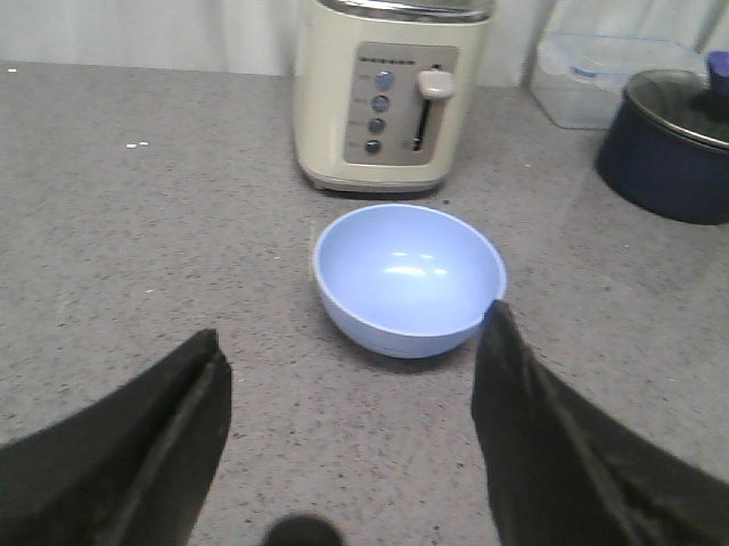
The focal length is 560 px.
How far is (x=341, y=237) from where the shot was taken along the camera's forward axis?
1.365 ft

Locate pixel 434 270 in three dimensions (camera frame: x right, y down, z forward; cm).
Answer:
(5.5, 1.8, 44.0)

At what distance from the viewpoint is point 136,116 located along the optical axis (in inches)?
23.73

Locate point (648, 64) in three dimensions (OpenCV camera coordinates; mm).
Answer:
(342, -222, 680)

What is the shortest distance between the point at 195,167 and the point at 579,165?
41.0cm

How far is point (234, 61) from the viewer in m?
0.697

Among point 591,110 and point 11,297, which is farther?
point 591,110

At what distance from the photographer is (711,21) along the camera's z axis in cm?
74.7

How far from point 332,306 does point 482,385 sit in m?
0.247

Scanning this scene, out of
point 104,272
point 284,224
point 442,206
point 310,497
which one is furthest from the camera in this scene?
point 442,206

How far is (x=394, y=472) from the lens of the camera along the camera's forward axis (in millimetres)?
330

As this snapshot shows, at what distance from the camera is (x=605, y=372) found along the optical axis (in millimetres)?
404

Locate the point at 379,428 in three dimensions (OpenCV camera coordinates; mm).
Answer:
(9, 113, 351)

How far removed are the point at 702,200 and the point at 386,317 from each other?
345mm

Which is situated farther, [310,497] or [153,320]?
[153,320]

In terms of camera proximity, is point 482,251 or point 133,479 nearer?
point 133,479

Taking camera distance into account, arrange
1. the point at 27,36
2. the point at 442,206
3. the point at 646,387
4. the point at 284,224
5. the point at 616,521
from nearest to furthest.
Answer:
the point at 616,521
the point at 646,387
the point at 284,224
the point at 442,206
the point at 27,36

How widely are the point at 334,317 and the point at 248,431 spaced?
3.41 inches

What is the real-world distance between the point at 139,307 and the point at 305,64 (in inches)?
9.43

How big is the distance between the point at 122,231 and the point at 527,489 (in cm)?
44.0

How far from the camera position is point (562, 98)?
67.2cm

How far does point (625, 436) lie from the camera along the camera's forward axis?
79mm

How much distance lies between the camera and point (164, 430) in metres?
0.084
